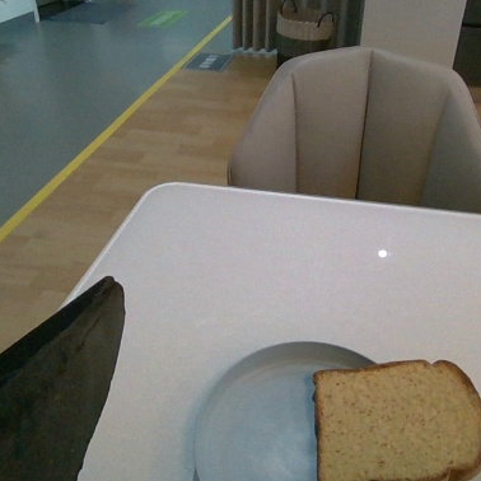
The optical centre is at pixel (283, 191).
Relative to the camera, what is the 3D location of the bread slice? Give three values in inches along the axes x right, y down, z forward.
(3.9, 7.6, 16.3)
